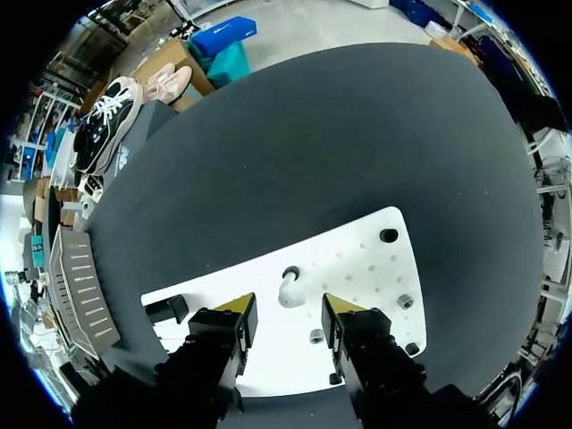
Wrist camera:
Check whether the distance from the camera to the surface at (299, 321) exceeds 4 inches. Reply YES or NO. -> YES.
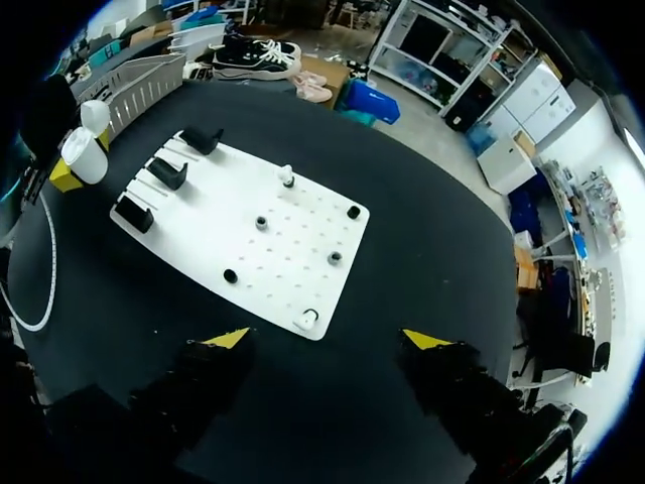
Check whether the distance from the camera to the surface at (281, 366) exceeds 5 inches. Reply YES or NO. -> YES.
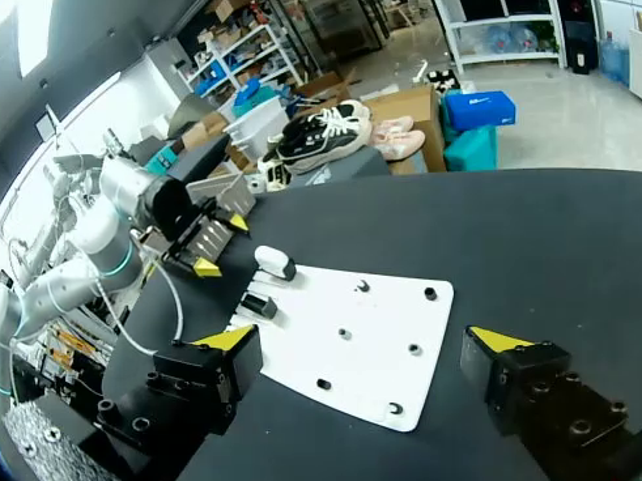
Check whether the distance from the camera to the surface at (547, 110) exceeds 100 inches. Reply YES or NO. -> NO.
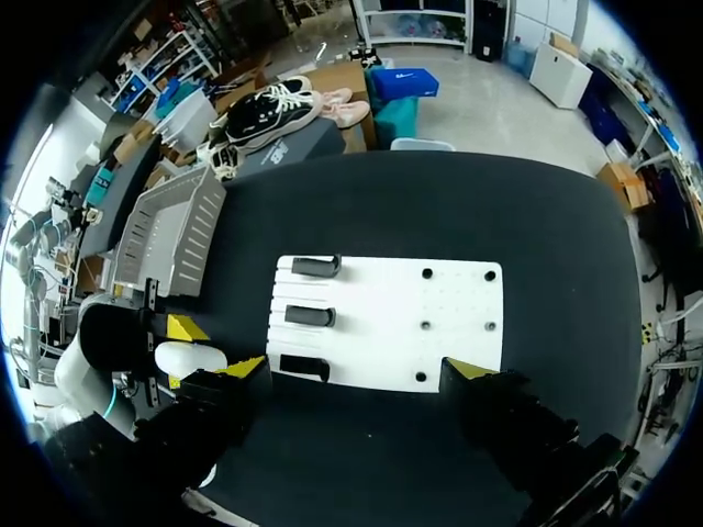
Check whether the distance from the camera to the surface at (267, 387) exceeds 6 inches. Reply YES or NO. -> NO.
